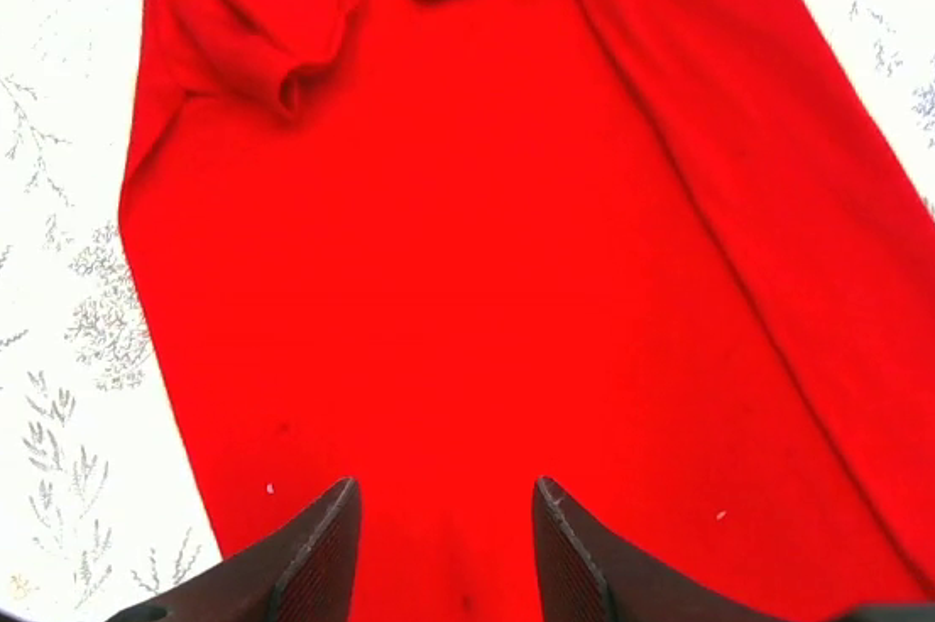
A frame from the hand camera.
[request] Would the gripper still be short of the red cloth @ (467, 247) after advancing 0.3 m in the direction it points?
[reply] No
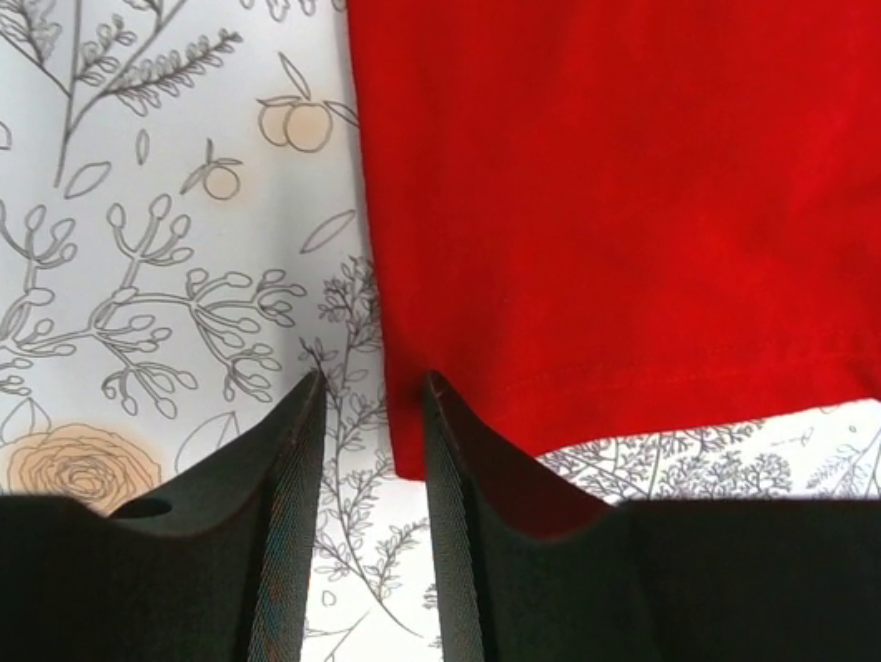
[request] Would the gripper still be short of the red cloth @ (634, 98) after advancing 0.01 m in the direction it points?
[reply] Yes
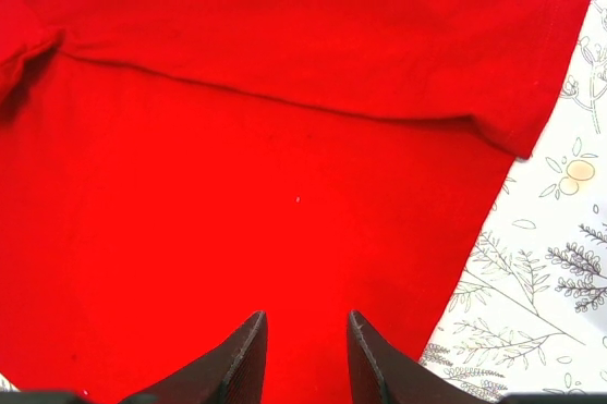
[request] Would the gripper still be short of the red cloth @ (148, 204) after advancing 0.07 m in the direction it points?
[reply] Yes
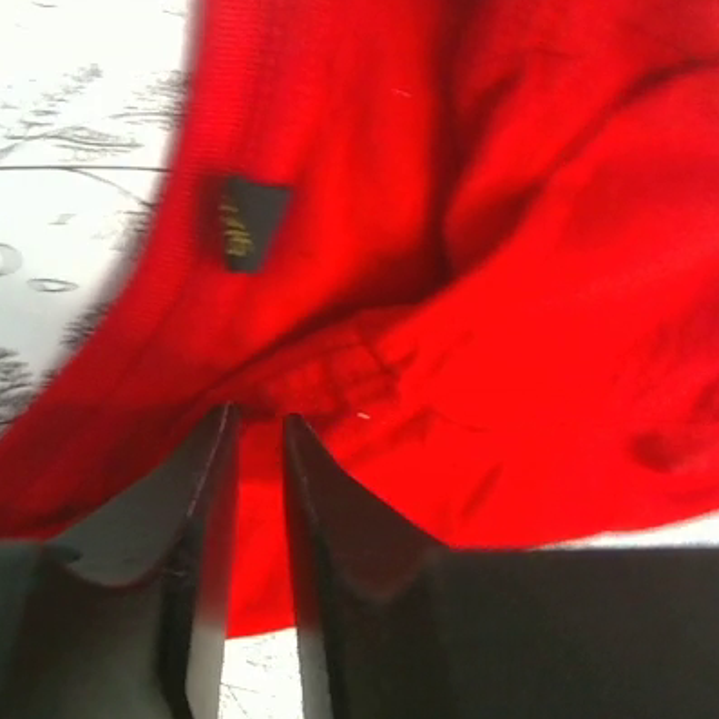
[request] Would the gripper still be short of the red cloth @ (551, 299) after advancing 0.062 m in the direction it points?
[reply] No
